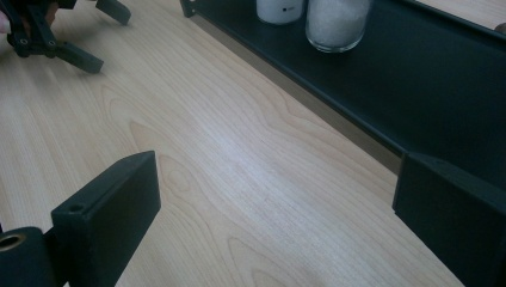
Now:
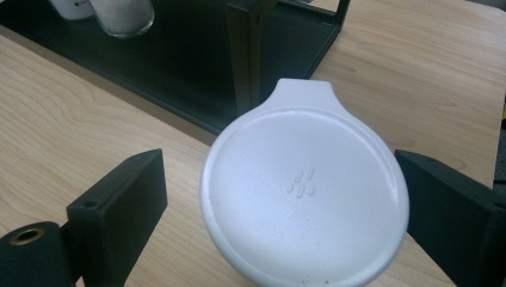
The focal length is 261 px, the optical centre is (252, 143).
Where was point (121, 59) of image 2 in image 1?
[318, 71]
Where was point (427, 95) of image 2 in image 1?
out of view
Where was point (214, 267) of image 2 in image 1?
out of view
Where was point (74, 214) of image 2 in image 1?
on the gripper
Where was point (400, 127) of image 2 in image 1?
out of view
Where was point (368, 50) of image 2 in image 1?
out of view
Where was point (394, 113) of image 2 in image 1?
out of view
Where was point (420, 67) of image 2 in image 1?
out of view
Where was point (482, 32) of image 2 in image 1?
out of view
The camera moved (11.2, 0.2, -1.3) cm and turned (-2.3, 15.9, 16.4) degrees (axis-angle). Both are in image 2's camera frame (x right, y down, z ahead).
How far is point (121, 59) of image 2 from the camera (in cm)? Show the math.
Match in image 1: (318, 71)
Lens distortion: small
Corrected for the turn = (318, 71) rotated by (2.3, -15.9, -16.4) degrees = (221, 56)
Parallax in x = 221 - 121 = 100 px
Pixels from centre = 221 - 252 = -31 px
Depth = (focal length * move right - pixels from centre * move ahead) / parallax = (261 * 11.2 - (-31) * (-1.3)) / 100 = (2923.2 - 40.3) / 100 = 2882.9 / 100 = 28.8 cm
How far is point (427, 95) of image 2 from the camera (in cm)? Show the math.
Match in image 1: out of view, so can't triangulate
Depth by eye: about 24.6 cm
